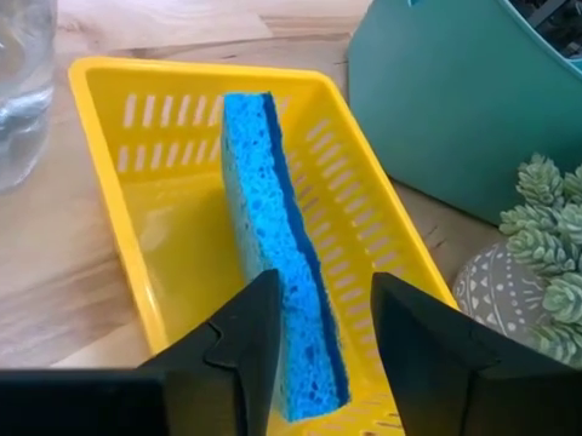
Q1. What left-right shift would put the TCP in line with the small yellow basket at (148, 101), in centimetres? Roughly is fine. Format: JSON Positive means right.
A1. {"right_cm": -6}

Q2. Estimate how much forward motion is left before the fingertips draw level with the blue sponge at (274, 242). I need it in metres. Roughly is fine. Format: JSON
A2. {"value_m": 0.01}

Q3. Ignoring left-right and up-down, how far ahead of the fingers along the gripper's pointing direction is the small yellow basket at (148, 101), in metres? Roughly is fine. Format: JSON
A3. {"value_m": 0.05}

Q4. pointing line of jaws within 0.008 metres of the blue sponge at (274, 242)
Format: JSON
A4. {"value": false}

